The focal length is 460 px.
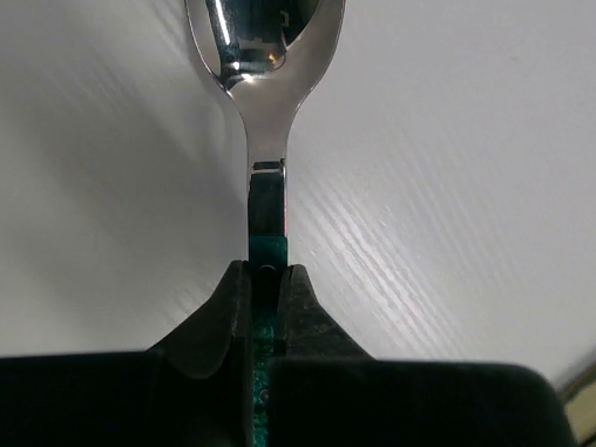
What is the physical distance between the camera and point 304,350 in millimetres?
79

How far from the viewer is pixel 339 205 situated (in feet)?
0.589

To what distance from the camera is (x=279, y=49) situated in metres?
0.121

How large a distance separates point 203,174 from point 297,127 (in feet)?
0.125

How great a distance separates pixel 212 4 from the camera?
0.116 m

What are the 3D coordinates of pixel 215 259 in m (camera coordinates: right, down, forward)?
(-0.031, 0.014, 0.173)

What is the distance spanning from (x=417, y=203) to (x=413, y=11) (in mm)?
73

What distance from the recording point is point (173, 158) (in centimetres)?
16.1

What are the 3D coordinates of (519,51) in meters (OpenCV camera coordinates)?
(0.087, -0.068, 0.181)

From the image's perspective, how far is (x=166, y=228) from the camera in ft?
0.546

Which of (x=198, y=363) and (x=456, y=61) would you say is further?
(x=456, y=61)

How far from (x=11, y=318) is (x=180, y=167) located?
0.082 meters

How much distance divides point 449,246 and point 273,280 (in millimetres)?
98

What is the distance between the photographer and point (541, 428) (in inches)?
1.22

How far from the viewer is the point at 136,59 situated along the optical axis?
151 millimetres

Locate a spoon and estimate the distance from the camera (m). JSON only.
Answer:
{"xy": [264, 4], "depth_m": 0.116}

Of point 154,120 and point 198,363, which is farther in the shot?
point 154,120

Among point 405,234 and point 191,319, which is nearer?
point 191,319
